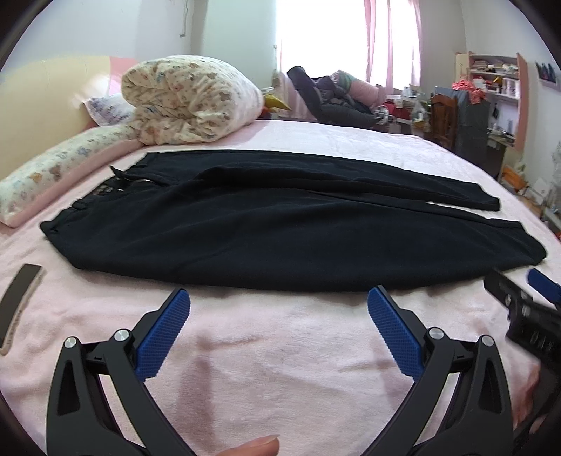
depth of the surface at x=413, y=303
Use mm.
~152 mm
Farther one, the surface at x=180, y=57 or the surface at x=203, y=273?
the surface at x=180, y=57
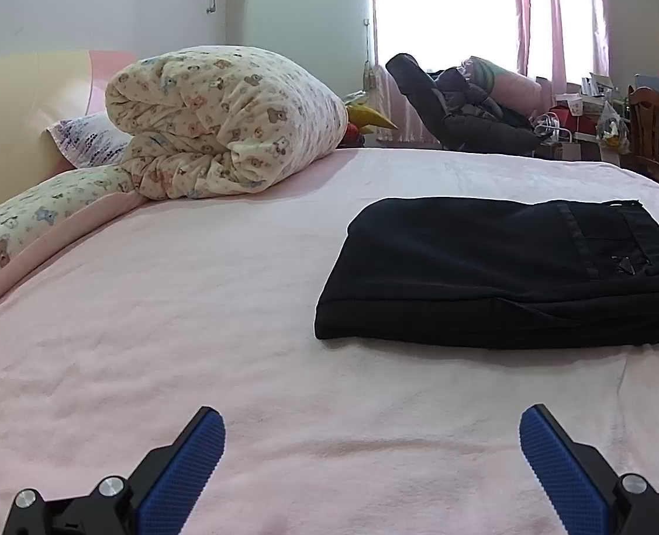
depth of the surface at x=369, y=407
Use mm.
~182 mm
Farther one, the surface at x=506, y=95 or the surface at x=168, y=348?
the surface at x=506, y=95
